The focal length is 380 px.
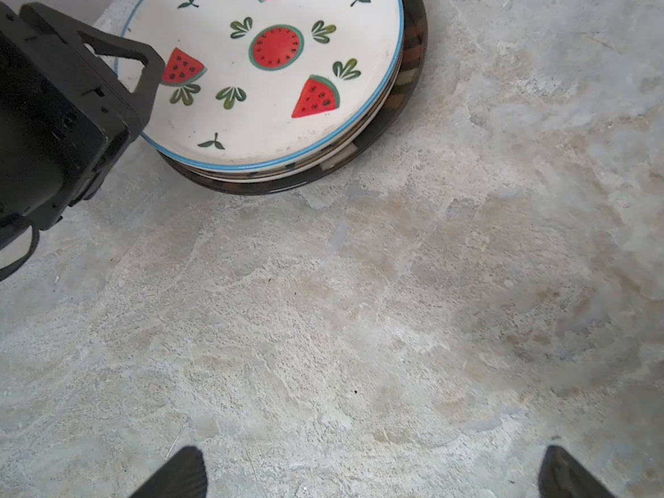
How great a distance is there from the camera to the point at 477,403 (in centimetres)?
21.0

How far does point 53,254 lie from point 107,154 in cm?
15.7

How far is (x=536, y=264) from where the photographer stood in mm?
223

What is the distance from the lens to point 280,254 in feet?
0.89

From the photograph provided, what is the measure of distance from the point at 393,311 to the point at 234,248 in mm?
122

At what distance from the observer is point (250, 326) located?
0.850 ft

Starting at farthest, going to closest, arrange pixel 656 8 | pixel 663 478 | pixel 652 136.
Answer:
pixel 656 8, pixel 652 136, pixel 663 478

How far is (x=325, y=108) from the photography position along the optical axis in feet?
0.85

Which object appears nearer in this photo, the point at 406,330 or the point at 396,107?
the point at 406,330

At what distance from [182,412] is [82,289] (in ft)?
0.41

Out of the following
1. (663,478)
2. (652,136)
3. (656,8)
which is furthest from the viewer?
(656,8)

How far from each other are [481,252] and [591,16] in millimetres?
188

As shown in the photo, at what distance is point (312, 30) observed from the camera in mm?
284

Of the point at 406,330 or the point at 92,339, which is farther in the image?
the point at 92,339

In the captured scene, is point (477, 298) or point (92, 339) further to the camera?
point (92, 339)

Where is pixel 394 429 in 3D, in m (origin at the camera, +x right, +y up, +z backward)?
(0.036, -0.098, -0.218)

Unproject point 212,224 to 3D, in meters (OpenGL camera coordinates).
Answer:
(-0.087, 0.016, -0.291)

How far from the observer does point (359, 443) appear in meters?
0.22

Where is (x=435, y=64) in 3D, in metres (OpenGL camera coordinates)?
(0.079, 0.130, -0.285)

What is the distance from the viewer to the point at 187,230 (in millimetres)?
295

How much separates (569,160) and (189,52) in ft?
0.93

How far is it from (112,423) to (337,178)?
0.21m

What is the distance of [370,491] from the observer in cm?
21.2
